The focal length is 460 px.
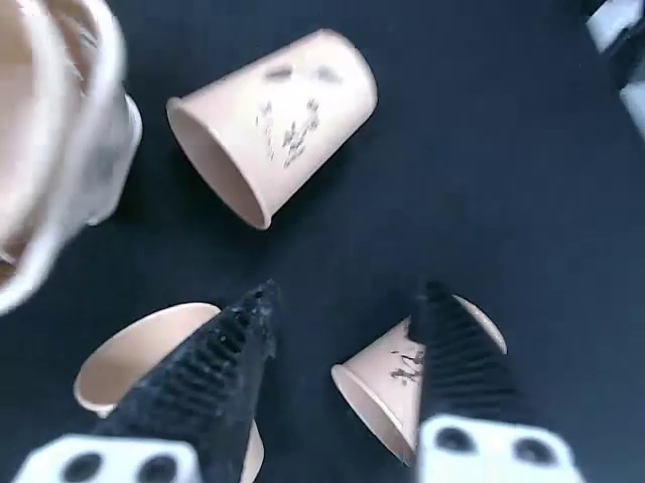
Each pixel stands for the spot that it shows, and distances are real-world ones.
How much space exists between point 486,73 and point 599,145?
0.366 ft

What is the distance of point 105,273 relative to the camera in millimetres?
246

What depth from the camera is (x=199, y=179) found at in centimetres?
25.5

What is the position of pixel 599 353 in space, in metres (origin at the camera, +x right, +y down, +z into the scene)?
(0.229, 0.096, 0.372)

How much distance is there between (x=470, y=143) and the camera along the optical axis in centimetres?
30.9

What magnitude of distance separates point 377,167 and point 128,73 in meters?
0.151

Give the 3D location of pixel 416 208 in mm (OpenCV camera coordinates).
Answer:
(66, -17, 303)

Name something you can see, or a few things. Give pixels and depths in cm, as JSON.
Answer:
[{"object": "loose paper cup", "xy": [277, 115], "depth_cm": 20.3}]

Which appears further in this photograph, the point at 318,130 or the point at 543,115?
the point at 543,115

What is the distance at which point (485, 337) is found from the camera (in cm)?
10.5

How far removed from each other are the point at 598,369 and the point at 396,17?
317mm

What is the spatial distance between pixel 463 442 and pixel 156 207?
21.1 cm

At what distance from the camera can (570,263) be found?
34.9cm

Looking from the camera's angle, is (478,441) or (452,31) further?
(452,31)

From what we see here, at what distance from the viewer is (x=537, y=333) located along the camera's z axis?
0.349 metres

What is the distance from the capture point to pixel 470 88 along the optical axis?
304 mm

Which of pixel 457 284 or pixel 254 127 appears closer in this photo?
pixel 254 127

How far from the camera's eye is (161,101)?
245mm
